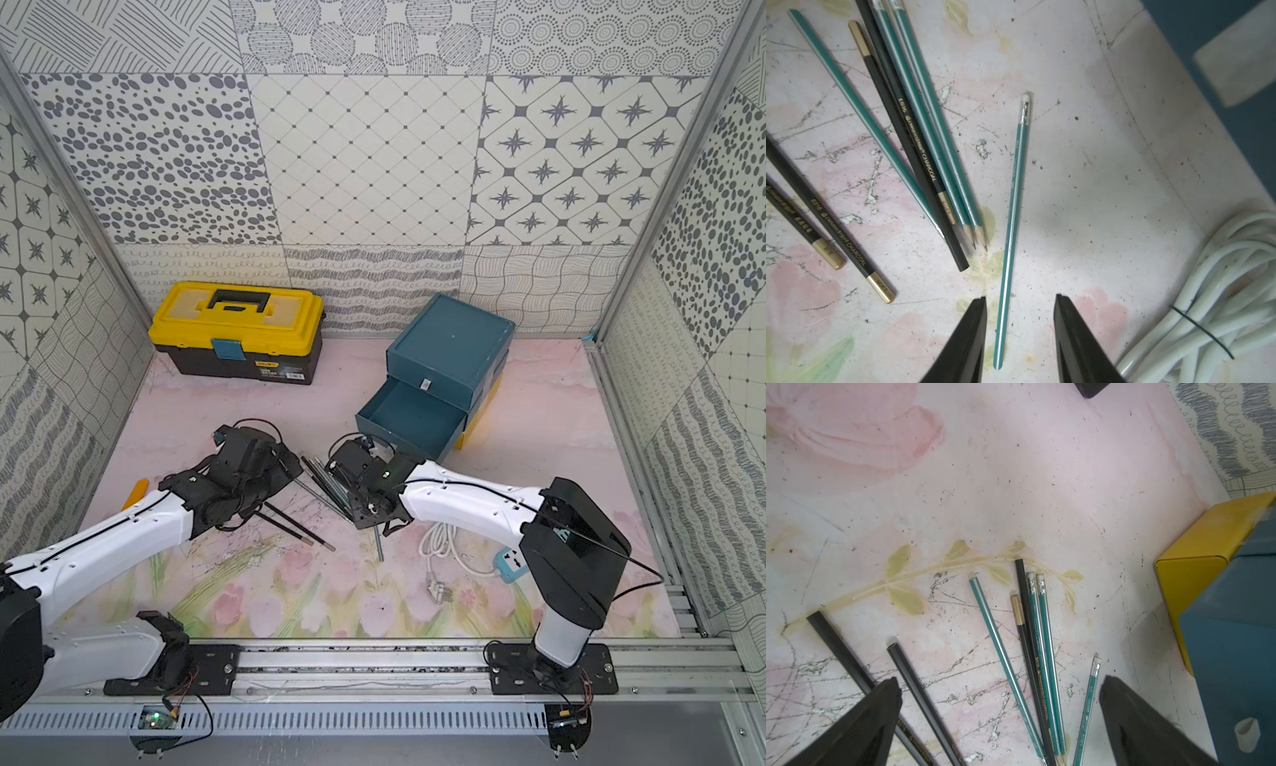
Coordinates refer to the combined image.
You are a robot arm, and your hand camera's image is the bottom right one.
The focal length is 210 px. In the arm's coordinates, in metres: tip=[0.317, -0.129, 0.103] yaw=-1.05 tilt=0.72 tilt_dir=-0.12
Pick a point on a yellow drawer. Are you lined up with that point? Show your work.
Yellow drawer: at (1195, 542)
Going straight down, the gripper lands at: (950, 646)
Offset right in the image ≈ 0.312 m
Offset up in the image ≈ 0.100 m
Image right, in the arm's axes = (cos(yaw), sin(yaw)) = (cos(-1.05), sin(-1.05)) = (0.498, -0.867)
Image up, in the arm's axes = (-sin(yaw), cos(yaw)) = (0.867, 0.498)
Move = offset right × image right + offset up × image up = 0.312 × (0.498, -0.867) + 0.100 × (0.867, 0.498) = (0.242, -0.221) m
New position = tip + move = (0.317, -0.129) + (0.242, -0.221) = (0.559, -0.350) m
Distance to move = √(0.242² + (-0.221)²) = 0.328 m
Lined up (within 0.02 m)? 0.328 ≥ 0.02, so no
